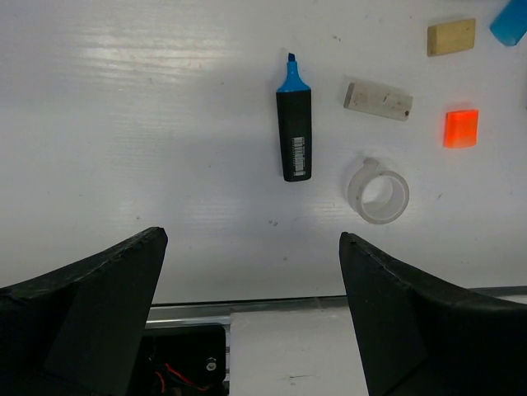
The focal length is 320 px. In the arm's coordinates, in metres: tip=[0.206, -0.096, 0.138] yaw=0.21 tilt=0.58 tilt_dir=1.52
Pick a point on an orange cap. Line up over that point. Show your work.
Orange cap: pixel (462, 123)
Going straight down, the gripper lands at: (231, 171)
Error right in the picture ≈ 0.199 m
Error up in the picture ≈ 0.038 m
Picture right, in the arm's axes = (cos(yaw), sin(yaw)) = (cos(0.21), sin(0.21)) = (0.978, 0.208)
Picture up, in the arm's axes = (-sin(yaw), cos(yaw)) = (-0.208, 0.978)
Move = error right × picture right + error up × picture up = 0.199 × (0.978, 0.208) + 0.038 × (-0.208, 0.978) = (0.187, 0.079) m
Target = tip + move = (0.206, -0.096) + (0.187, 0.079) = (0.393, -0.017) m
Length of the move = √(0.187² + 0.079²) = 0.203 m
Lined up before the move (within 0.02 m)? 0.203 ≥ 0.02, so no
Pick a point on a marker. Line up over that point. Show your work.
Marker: pixel (293, 95)
Going straight down, the gripper lands at: (231, 171)
Error right in the picture ≈ 0.047 m
Error up in the picture ≈ 0.061 m
Picture right, in the arm's axes = (cos(yaw), sin(yaw)) = (cos(0.21), sin(0.21)) = (0.978, 0.208)
Picture up, in the arm's axes = (-sin(yaw), cos(yaw)) = (-0.208, 0.978)
Move = error right × picture right + error up × picture up = 0.047 × (0.978, 0.208) + 0.061 × (-0.208, 0.978) = (0.033, 0.069) m
Target = tip + move = (0.206, -0.096) + (0.033, 0.069) = (0.239, -0.027) m
Length of the move = √(0.033² + 0.069²) = 0.076 m
Lined up before the move (within 0.02 m)? 0.076 ≥ 0.02, so no
